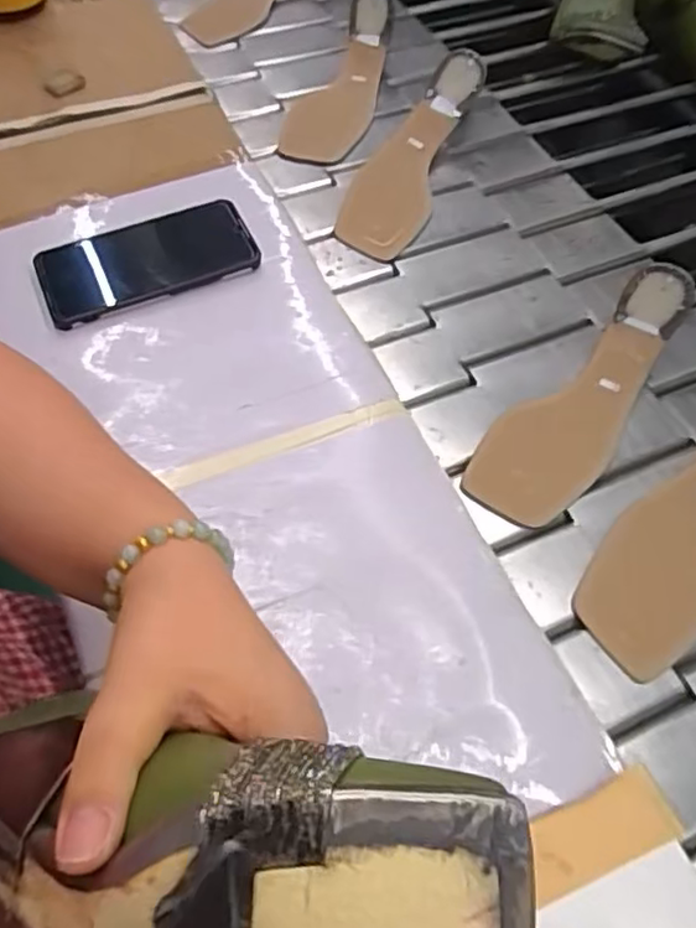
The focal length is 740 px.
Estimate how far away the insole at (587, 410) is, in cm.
53.1
